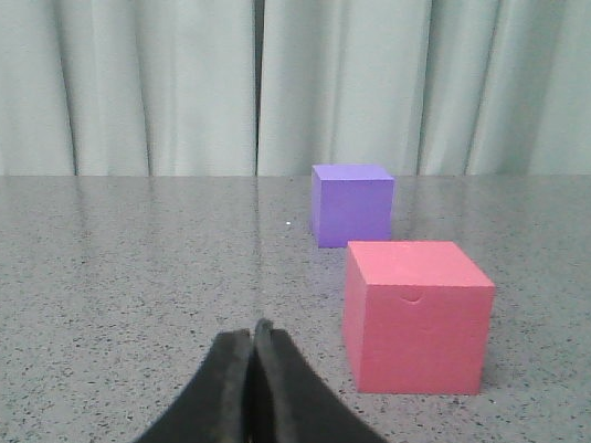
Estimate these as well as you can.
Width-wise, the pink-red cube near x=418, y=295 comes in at 2.9 in.
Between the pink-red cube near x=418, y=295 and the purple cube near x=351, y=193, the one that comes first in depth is the pink-red cube.
